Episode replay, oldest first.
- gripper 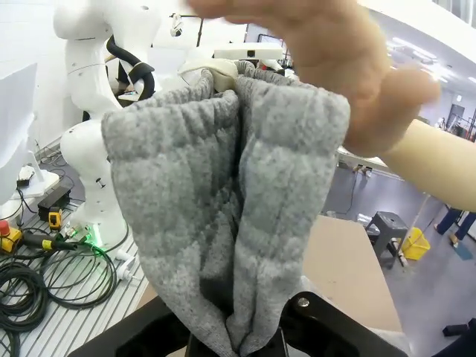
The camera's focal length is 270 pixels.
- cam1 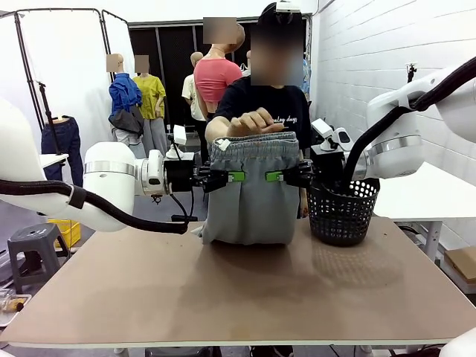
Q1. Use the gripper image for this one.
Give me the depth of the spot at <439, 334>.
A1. 53.7 inches

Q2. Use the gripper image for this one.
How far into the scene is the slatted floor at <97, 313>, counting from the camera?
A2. 21.9 inches

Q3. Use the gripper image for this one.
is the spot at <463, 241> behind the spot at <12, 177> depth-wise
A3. Yes

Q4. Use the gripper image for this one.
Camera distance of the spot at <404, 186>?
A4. 159.0 inches

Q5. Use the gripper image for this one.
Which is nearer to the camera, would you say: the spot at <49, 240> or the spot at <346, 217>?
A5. The spot at <49, 240>

